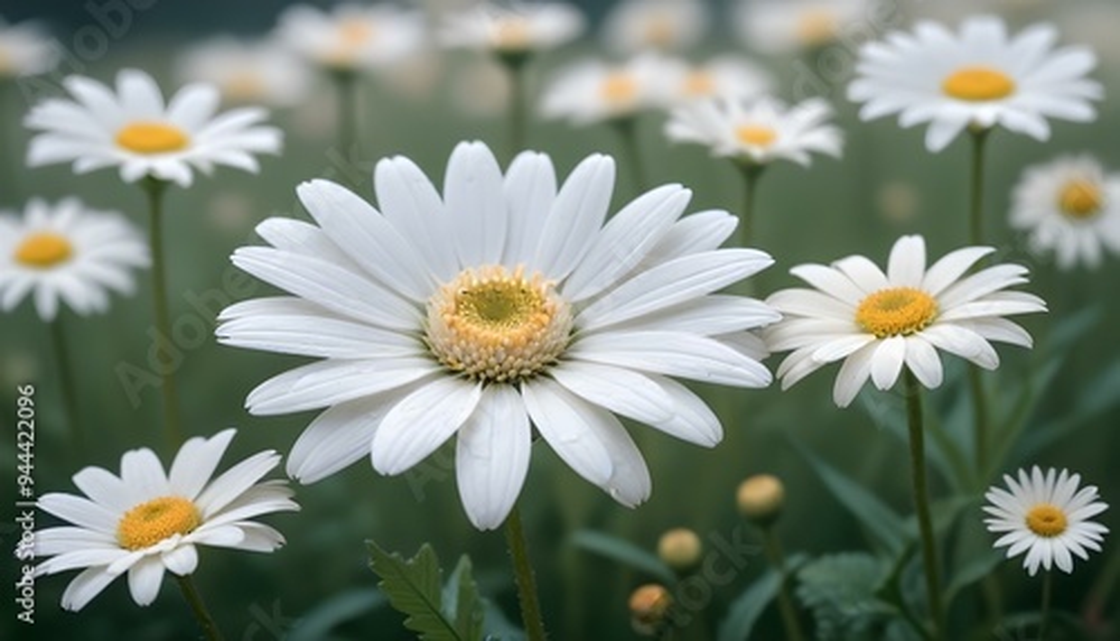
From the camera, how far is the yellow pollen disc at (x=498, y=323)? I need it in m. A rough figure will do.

Depth: 0.34 metres.

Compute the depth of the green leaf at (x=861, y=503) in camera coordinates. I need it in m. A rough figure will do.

Close to 0.38 metres.

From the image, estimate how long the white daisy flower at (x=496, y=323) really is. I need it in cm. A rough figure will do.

Approximately 8 centimetres.

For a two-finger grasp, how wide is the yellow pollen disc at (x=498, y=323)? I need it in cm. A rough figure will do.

Close to 2 centimetres.

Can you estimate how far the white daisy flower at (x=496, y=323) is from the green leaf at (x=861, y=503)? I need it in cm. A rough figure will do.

Roughly 7 centimetres.

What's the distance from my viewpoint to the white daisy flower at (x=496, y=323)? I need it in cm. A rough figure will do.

About 34 centimetres from the camera.

